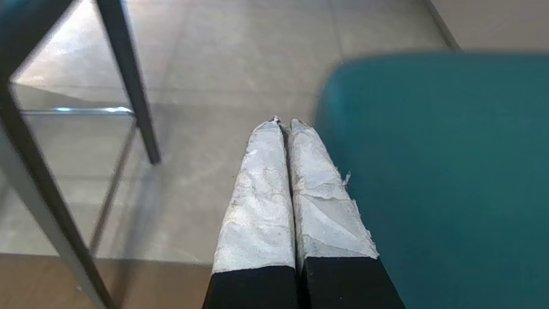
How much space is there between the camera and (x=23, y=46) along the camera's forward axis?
0.42 metres

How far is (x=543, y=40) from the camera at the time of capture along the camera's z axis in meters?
0.94

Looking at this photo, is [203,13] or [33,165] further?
[203,13]

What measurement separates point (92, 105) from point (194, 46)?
1.481 feet

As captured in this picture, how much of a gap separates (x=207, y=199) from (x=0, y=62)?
0.64 metres

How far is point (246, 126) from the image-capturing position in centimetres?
117.0

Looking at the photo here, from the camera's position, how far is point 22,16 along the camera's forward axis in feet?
1.38

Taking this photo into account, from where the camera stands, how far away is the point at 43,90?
1.22m

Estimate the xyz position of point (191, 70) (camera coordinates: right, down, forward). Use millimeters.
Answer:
(-291, -293, 1349)

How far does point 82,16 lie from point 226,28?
23.99 inches

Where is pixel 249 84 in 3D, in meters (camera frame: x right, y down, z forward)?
(-0.085, -0.235, 1.312)

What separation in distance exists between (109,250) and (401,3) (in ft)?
5.18

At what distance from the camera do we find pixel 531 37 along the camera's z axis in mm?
980

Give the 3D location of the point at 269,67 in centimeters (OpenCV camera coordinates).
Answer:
(-1.9, -30.7, 138.5)

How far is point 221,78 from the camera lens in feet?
4.34

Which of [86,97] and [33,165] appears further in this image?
[86,97]

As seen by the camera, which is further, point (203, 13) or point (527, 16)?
point (203, 13)

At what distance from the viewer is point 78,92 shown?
1.23m

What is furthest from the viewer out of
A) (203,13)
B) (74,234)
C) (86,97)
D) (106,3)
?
(203,13)

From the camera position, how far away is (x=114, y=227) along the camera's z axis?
900mm

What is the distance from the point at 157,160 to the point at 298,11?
995mm

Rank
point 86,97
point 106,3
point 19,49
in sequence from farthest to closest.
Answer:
point 86,97
point 106,3
point 19,49

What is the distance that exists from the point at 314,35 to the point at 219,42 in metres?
0.38
